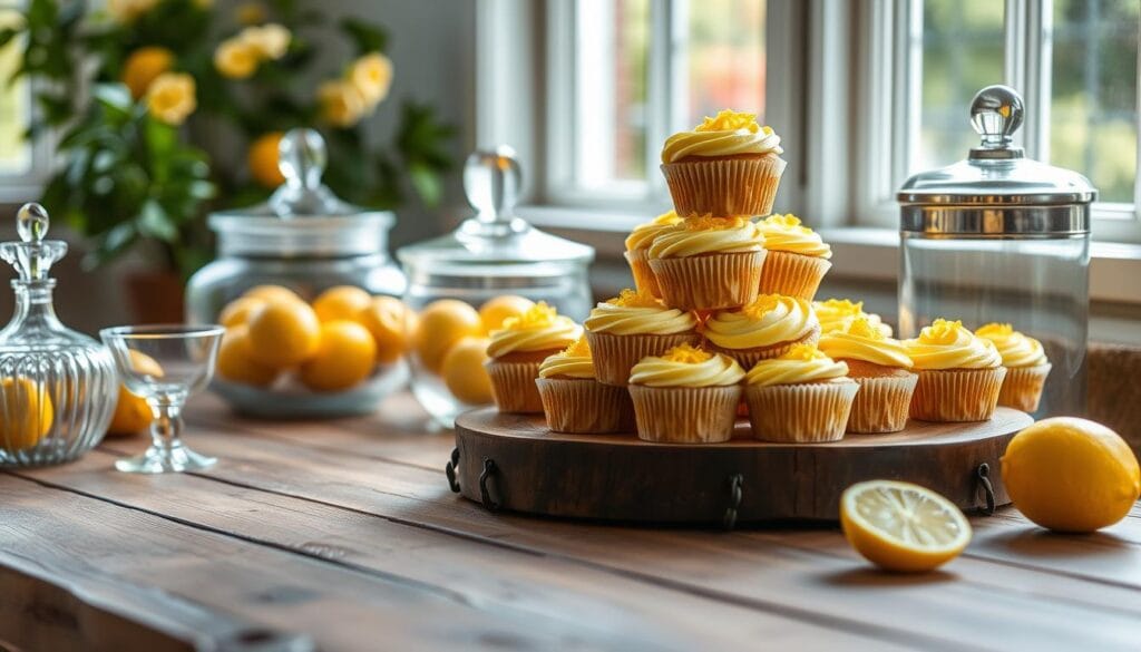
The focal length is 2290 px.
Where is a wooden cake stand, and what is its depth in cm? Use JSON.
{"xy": [717, 472], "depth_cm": 138.4}
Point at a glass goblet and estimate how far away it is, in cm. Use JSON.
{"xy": [164, 386], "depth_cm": 160.3}
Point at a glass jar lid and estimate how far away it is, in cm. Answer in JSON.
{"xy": [494, 230], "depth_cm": 174.1}
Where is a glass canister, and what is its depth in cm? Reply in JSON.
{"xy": [1003, 247], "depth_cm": 156.0}
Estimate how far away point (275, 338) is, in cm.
176.2
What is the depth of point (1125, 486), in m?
1.371
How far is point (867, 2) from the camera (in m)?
1.847
